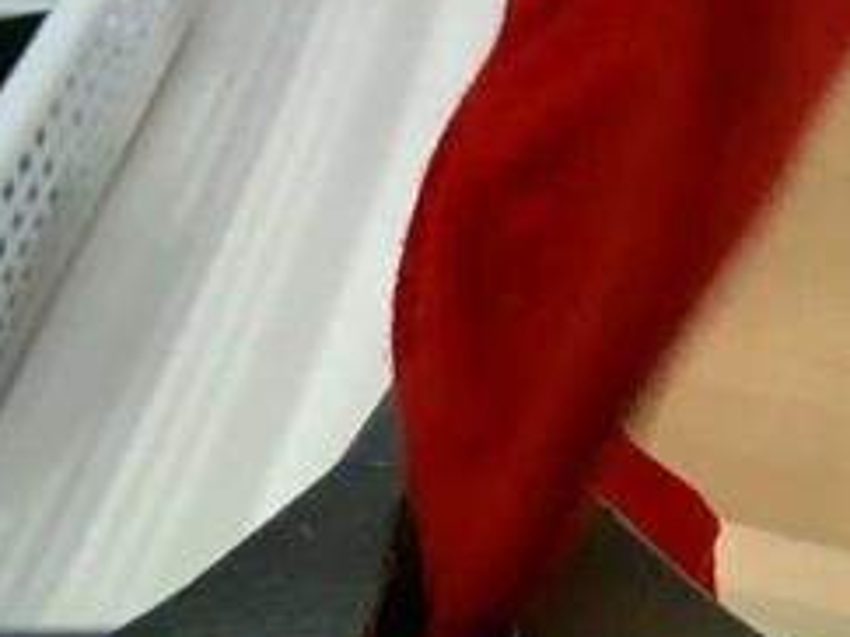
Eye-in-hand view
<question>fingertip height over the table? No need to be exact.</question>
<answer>9 inches</answer>
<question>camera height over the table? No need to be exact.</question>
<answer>14 inches</answer>
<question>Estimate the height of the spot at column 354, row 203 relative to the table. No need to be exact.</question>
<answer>0 inches</answer>
